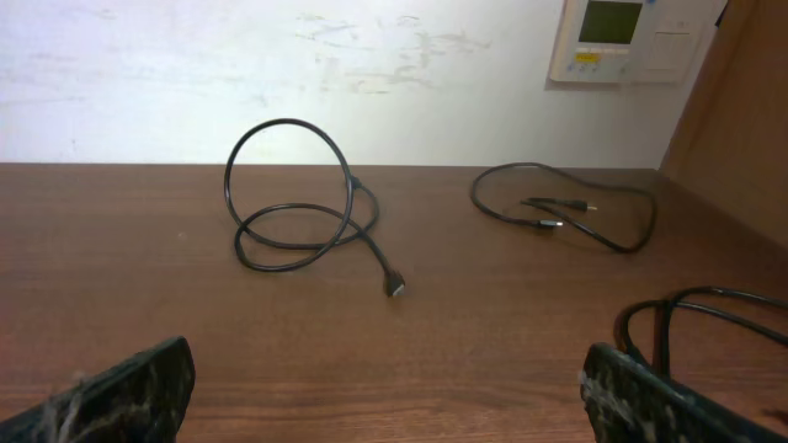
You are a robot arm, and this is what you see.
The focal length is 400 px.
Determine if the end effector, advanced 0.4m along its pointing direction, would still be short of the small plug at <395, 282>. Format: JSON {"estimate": false}
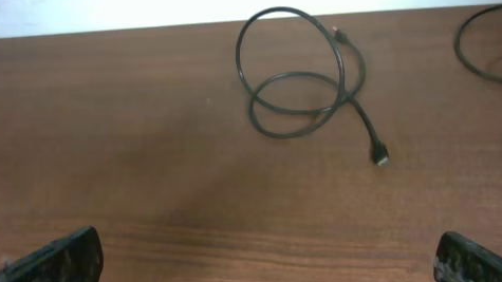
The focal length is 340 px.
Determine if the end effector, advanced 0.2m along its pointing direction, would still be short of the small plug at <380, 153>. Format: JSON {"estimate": true}
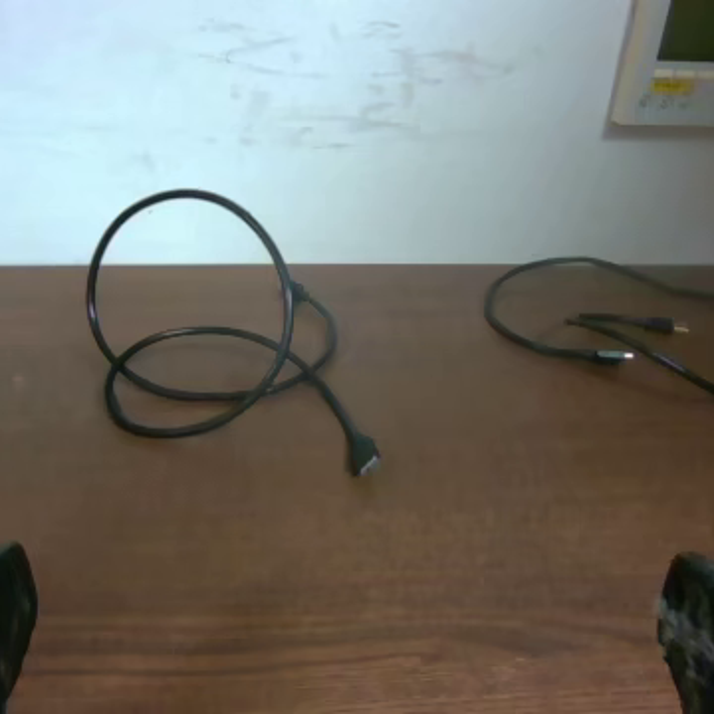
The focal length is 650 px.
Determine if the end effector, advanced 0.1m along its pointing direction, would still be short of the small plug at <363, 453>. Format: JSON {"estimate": true}
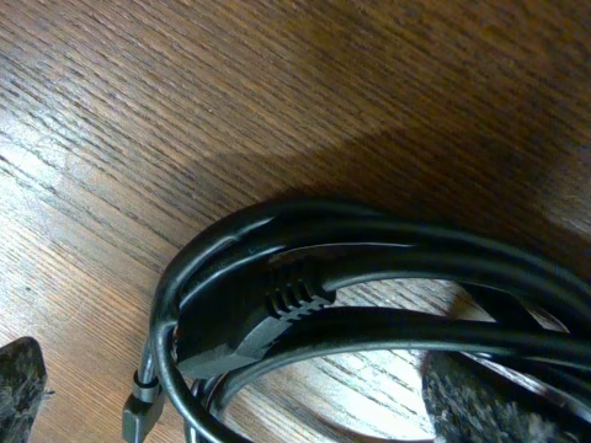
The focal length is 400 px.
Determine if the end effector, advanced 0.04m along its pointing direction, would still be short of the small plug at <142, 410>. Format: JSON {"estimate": false}
